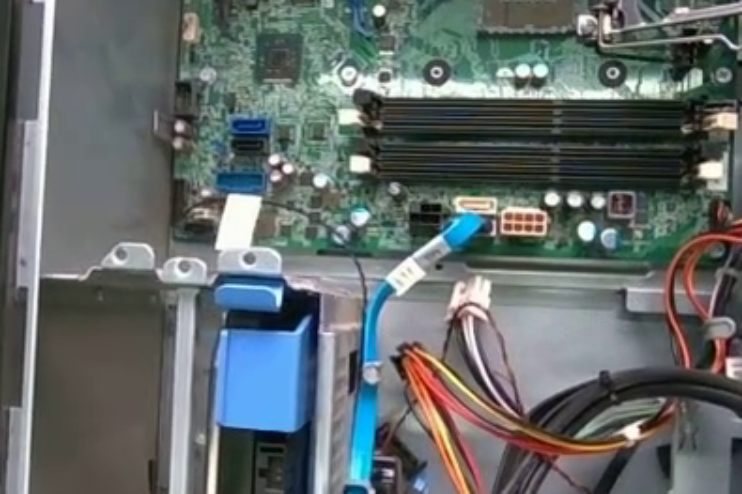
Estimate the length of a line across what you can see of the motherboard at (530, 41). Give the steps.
True size ≈ 23.9 cm
Opposite edges: (183, 26), (735, 50)
Apparent size = √((735 − 183)² + (50 − 26)²) = 553 px
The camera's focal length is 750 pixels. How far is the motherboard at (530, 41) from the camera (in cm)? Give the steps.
Distance from the camera = focal length × true size ÷ apparent size = 750 × 23.9 ÷ 553 = 32.4 cm
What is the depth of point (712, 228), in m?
0.30
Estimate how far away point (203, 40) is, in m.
0.34
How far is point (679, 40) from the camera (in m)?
0.30
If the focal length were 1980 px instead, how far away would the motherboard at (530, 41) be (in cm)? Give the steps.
Distance from the camera = focal length × true size ÷ apparent size = 1980 × 23.9 ÷ 553 = 85.6 cm
